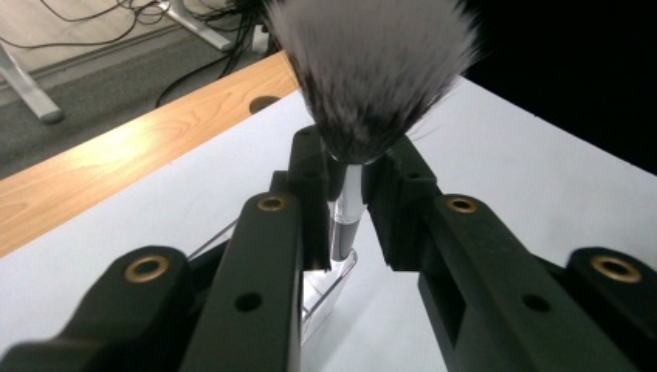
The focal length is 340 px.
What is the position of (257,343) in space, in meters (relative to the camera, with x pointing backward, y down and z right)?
(-0.046, 0.022, -0.010)

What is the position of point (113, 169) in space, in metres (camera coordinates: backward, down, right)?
(-0.333, -0.016, -0.213)

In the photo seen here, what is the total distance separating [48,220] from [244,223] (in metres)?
0.315

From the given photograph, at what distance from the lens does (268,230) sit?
70 millimetres

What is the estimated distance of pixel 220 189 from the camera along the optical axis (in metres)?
0.312

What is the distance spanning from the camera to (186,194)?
0.997 ft

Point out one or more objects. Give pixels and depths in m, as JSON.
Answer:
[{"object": "makeup brush", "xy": [364, 86], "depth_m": 0.070}]

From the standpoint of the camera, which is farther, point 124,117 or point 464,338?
point 124,117

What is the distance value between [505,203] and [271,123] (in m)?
0.265

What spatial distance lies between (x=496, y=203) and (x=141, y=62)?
1.603 m

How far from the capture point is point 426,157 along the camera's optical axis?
0.375m

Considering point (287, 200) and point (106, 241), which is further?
point (106, 241)

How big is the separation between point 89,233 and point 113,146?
11.9 cm

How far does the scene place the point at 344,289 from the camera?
26.8 cm

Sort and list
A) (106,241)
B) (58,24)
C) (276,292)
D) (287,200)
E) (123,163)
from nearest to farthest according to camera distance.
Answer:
1. (276,292)
2. (287,200)
3. (106,241)
4. (123,163)
5. (58,24)

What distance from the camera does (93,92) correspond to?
131.1cm

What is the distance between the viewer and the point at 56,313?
230 millimetres

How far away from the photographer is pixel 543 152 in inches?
15.90
